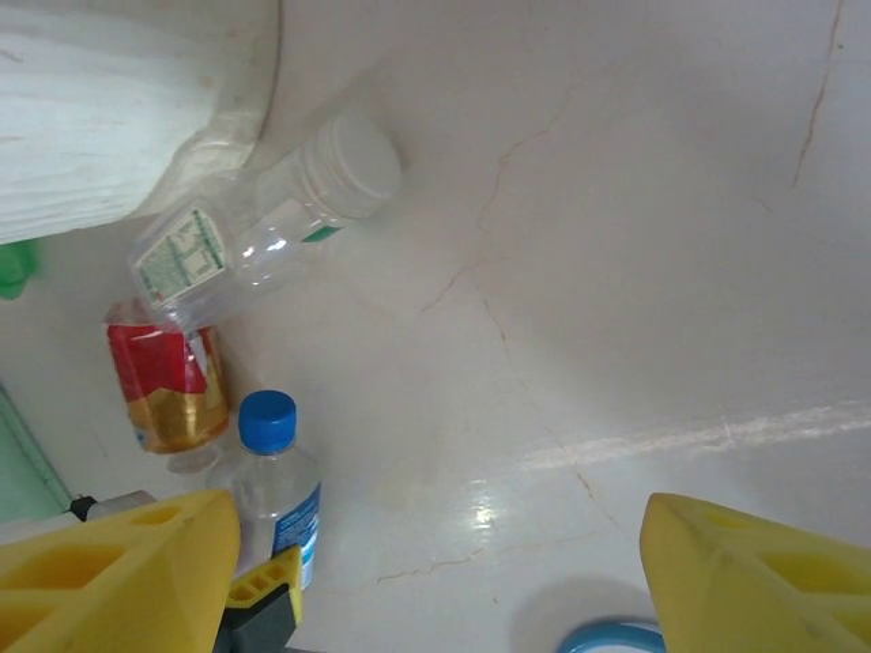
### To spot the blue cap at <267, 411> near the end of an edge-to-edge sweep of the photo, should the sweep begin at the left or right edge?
right

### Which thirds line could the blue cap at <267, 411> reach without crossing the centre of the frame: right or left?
left

